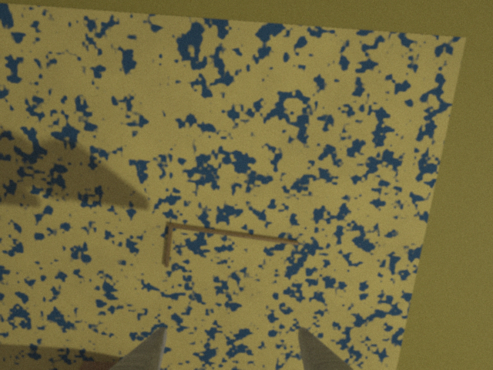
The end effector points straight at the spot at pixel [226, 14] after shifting 0.00 m left and 0.14 m up.
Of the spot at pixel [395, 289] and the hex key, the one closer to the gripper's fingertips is the hex key.
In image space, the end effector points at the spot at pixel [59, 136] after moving up.
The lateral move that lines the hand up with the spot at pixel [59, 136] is 0.10 m left.
